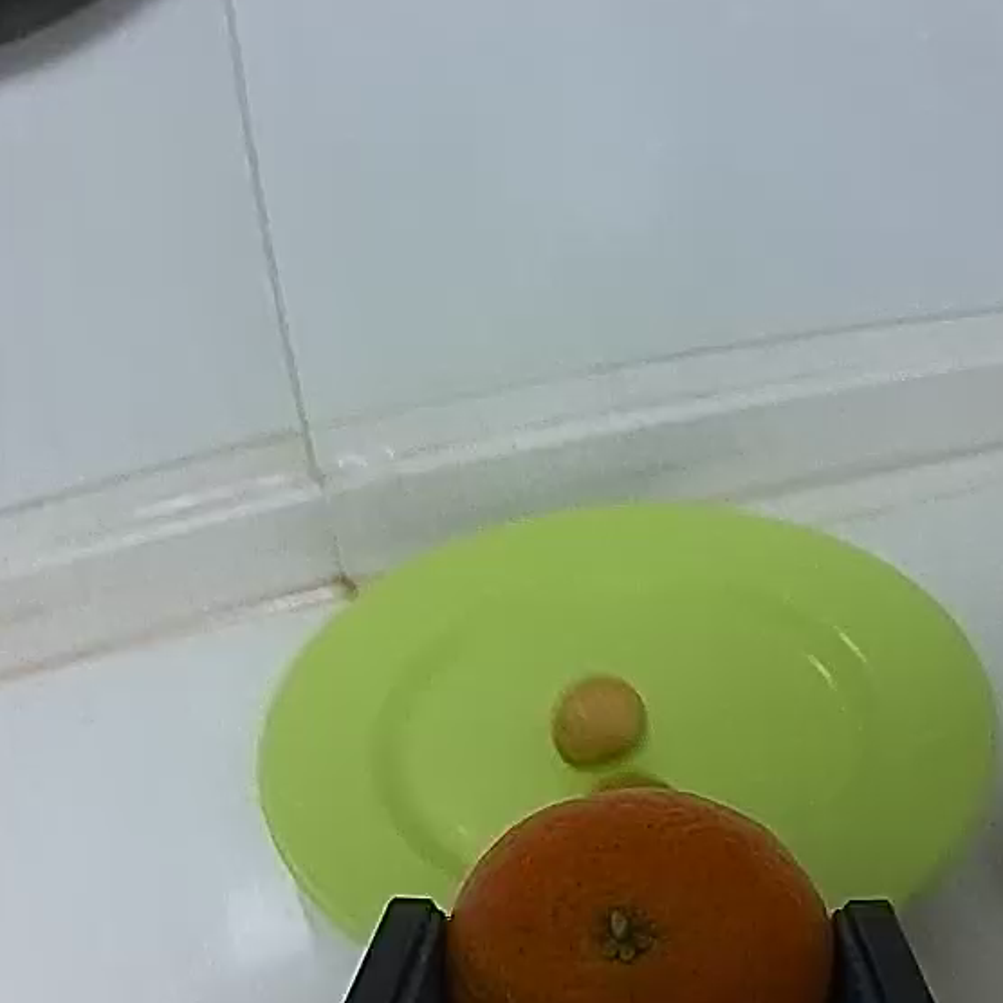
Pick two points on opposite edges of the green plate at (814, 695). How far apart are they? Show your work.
True size ≈ 22.2 cm
Edges: (263, 737), (989, 687)
Size in pixels = sqrt((989 - 263)^2 + (737 - 687)^2) = 728 px
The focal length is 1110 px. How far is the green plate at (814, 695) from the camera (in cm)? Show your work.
Distance = focal length * true size / size in pixels = 1110 * 22.2 / 728 = 33.8 cm
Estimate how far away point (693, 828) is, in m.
0.111
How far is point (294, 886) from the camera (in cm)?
30.3
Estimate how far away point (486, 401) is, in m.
0.416
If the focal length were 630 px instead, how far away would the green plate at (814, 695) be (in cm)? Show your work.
Distance = focal length * true size / size in pixels = 630 * 22.2 / 728 = 19.2 cm
